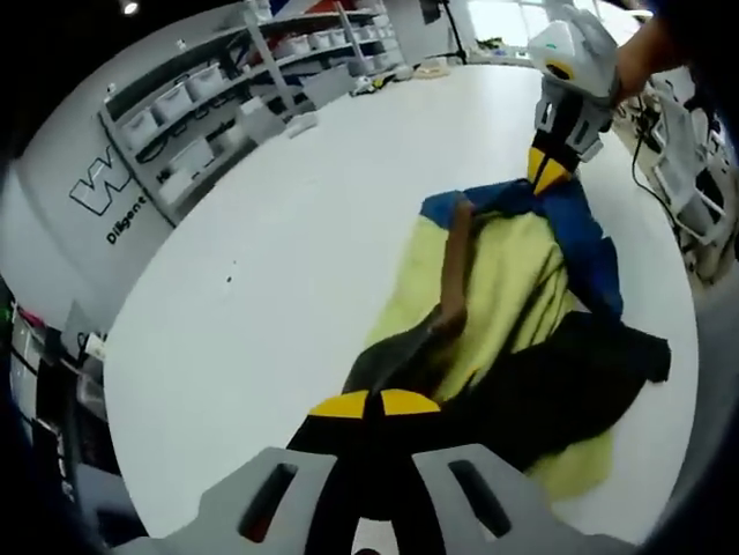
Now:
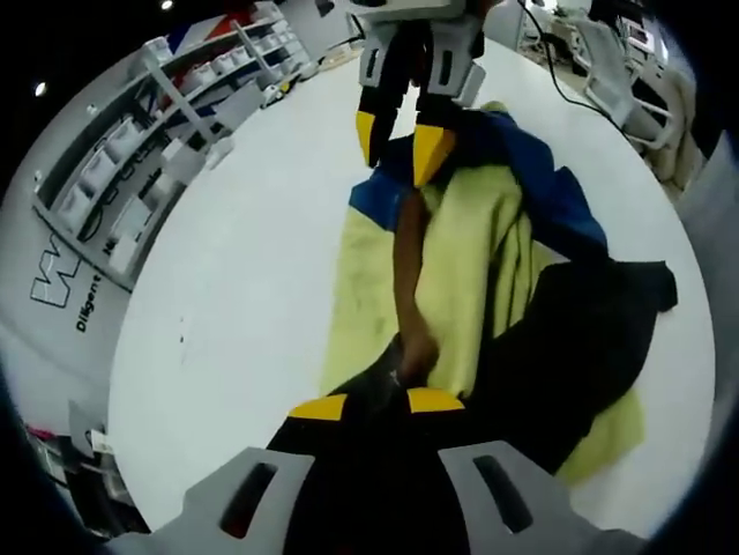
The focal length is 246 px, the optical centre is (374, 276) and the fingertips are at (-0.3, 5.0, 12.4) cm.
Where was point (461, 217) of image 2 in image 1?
[521, 250]
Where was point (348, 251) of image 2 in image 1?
[409, 254]
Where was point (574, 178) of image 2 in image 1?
[614, 249]
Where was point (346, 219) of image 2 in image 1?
[415, 226]
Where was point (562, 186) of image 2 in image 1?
[602, 253]
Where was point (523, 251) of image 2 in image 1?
[557, 293]
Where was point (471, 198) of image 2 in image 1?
[531, 238]
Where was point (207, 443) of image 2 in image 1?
[216, 388]
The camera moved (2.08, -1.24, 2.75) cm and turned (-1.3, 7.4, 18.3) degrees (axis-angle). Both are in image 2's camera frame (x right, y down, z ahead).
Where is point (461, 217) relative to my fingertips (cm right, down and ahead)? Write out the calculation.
Same point in image 1: (521, 250)
Lens distortion: too large to triangulate
Depth ≈ 13.1 cm
Right of the camera ≈ 5.0 cm
Down from the camera ≈ -3.3 cm
Offset = (right, down, depth) − fingertips = (5.0, -3.3, 13.1) − (-0.3, 5.0, 12.4) = (5.3, -8.3, 0.7) cm
Would closing now pinch that exact spot? no
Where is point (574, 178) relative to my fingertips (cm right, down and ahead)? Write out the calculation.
Same point in image 1: (614, 249)
Lens distortion: too large to triangulate
Depth ≈ 13.6 cm
Right of the camera ≈ 16.1 cm
Down from the camera ≈ -7.9 cm
Offset = (right, down, depth) − fingertips = (16.1, -7.9, 13.6) − (-0.3, 5.0, 12.4) = (16.4, -12.9, 1.2) cm
Would closing now pinch that exact spot? no
